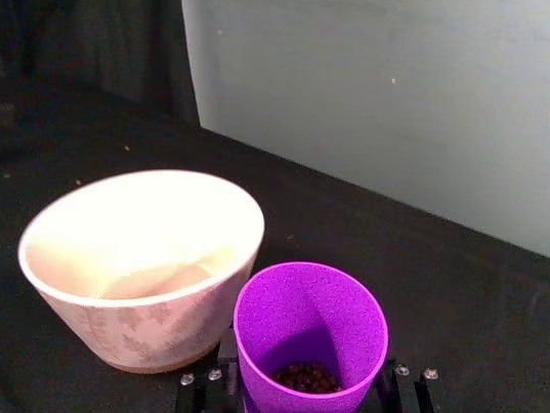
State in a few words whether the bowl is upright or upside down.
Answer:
Upright
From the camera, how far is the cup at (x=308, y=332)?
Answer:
17.1cm.
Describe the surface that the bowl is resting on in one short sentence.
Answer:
The bowl is resting on a surface covered in black cloth.
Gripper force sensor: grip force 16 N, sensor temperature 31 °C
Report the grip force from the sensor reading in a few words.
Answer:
16 N
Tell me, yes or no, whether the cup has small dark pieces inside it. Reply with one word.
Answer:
Yes
